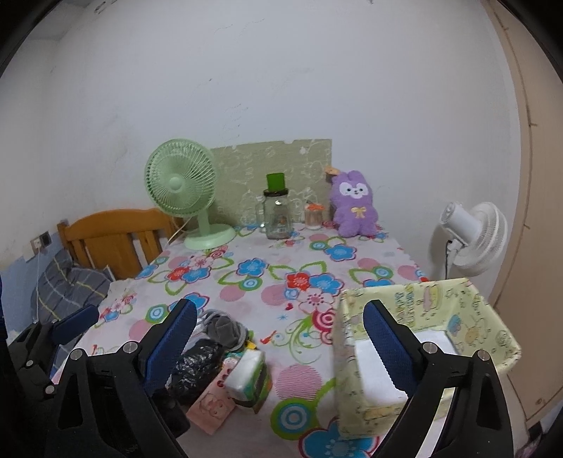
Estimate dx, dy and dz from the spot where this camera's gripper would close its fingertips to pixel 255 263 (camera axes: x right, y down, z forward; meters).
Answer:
(-0.059, 0.017, 0.390)

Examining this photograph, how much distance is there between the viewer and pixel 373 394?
0.189 m

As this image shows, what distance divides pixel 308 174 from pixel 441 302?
22.74 inches

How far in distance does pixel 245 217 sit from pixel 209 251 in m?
0.216

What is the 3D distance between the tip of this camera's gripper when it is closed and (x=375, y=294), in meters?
0.161

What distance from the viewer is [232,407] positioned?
0.197m

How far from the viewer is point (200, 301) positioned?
40.1 cm

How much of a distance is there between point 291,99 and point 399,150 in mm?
412

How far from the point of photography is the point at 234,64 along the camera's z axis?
0.544 meters

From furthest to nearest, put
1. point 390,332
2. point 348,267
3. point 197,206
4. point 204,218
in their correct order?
point 204,218 → point 197,206 → point 348,267 → point 390,332

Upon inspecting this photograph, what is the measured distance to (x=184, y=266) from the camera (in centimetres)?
53.7

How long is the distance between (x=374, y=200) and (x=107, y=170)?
1.124 meters

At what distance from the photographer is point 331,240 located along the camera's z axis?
601 mm

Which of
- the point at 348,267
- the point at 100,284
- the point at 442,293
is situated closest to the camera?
the point at 442,293

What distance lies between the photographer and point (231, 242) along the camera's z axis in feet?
2.131

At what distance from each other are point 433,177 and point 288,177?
56.7 cm

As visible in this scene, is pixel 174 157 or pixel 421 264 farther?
pixel 421 264

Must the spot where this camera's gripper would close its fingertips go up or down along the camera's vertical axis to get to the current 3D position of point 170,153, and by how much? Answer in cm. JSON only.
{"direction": "up", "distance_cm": 26.1}

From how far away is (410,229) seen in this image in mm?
751

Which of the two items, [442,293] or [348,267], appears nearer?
[442,293]

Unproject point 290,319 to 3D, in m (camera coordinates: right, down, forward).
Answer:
(0.019, 0.128, 0.344)

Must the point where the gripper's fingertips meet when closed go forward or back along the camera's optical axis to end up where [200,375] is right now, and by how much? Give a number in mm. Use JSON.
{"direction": "forward", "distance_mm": 76}

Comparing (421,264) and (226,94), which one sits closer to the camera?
(226,94)

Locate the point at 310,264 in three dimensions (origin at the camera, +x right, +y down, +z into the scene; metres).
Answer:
(0.071, 0.053, 0.500)

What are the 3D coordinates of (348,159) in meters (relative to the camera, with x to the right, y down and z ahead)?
(0.233, -0.276, 0.667)

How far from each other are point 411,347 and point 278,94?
0.741 meters

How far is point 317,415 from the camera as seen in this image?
0.608 feet
